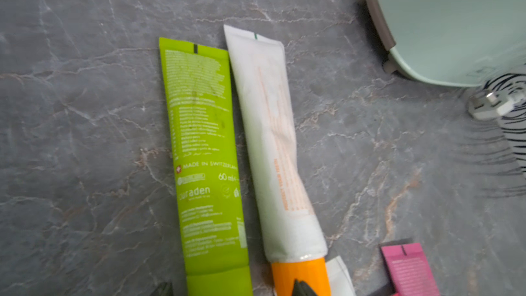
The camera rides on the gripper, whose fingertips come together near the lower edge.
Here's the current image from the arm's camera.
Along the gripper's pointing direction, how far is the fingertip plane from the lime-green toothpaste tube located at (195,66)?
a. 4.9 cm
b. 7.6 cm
b
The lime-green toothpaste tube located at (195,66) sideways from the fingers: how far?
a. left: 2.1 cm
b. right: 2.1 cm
a
